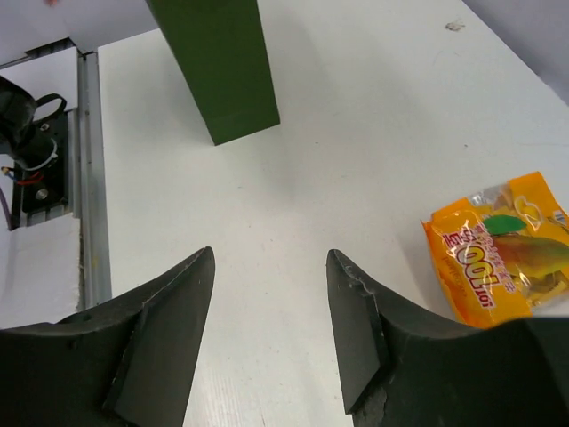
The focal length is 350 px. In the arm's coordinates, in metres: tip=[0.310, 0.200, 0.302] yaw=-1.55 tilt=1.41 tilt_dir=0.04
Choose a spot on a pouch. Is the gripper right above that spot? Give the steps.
Pouch: at (502, 249)
Where the gripper would land: (302, 357)
Gap right in the image ~ 0.203 m
Gap up in the image ~ 0.085 m
Image right, in the arm's axes = (cos(yaw), sin(yaw)) = (cos(-1.55), sin(-1.55)) = (0.021, -1.000)
Image up, in the arm's axes = (-sin(yaw), cos(yaw)) = (1.000, 0.021)
Move = gap right * image right + gap up * image up = 0.203 * (0.021, -1.000) + 0.085 * (1.000, 0.021) = (0.089, -0.201) m
Target = tip + move = (0.310, 0.200) + (0.089, -0.201) = (0.399, -0.001) m
Length of the move = sqrt(0.089**2 + (-0.201)**2) = 0.220 m
Lined up (within 0.02 m)? 0.220 >= 0.02, so no
